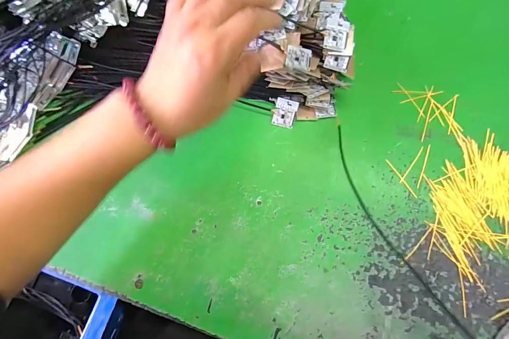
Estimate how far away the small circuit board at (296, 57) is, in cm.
29.6
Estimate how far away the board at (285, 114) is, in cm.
34.3
